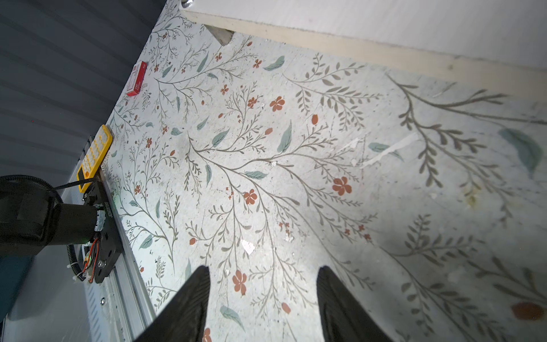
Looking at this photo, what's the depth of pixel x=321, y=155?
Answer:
16.5 cm
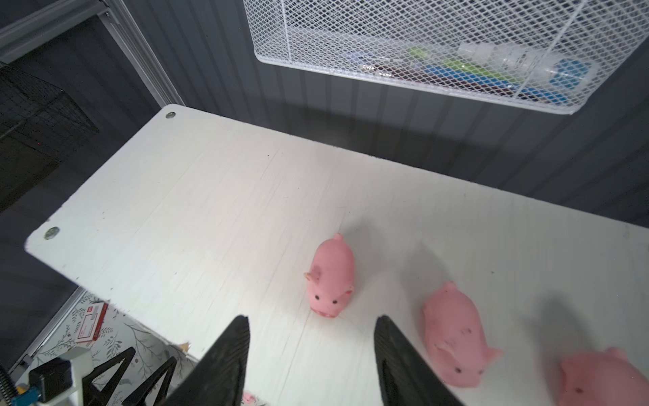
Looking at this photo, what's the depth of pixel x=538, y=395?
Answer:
12.8 cm
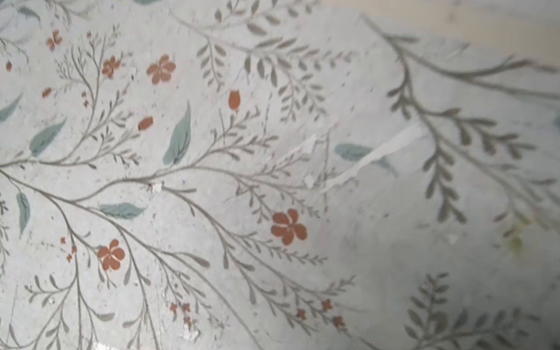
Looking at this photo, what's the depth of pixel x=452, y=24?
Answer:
12.9 cm
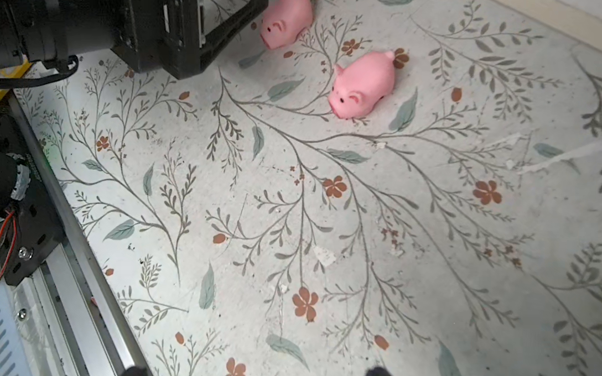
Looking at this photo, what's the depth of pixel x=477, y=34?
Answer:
25.7 cm
